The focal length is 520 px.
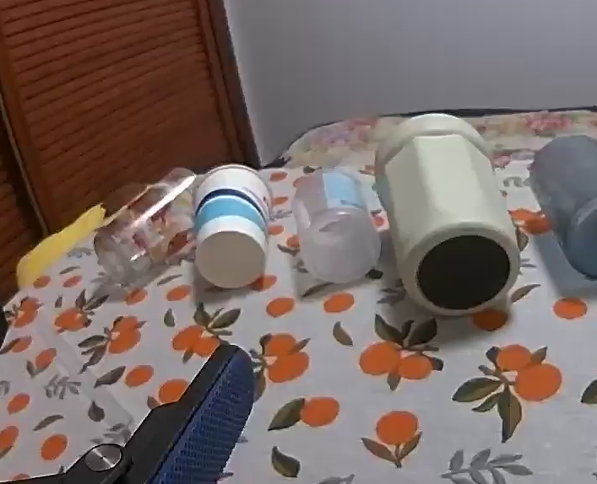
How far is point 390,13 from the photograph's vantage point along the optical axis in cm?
207.8

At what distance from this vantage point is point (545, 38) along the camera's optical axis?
1.854 meters

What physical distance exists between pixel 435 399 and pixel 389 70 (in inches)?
85.30

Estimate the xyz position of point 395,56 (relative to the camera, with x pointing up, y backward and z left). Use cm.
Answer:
(82.2, -216.8, -40.6)

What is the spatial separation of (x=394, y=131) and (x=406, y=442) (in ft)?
0.718

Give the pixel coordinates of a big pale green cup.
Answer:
[448,218]

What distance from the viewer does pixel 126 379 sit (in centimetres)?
31.9

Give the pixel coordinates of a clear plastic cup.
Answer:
[334, 223]

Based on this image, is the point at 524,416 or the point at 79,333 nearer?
the point at 524,416

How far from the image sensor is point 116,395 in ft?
1.006

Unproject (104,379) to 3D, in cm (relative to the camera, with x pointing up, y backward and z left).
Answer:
(-9.0, -32.3, 13.3)

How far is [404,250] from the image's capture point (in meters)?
0.278

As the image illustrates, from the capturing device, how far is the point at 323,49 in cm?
228.6

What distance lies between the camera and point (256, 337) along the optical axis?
32.8 cm

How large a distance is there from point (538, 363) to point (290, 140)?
243.6 centimetres

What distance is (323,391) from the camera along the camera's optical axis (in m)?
0.273

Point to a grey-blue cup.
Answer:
[592, 207]

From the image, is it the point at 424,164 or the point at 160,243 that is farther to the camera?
the point at 160,243

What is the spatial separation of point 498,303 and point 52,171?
89.2 centimetres

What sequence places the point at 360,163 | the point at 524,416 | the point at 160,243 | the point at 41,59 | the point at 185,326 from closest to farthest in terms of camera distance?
the point at 524,416 < the point at 185,326 < the point at 160,243 < the point at 41,59 < the point at 360,163
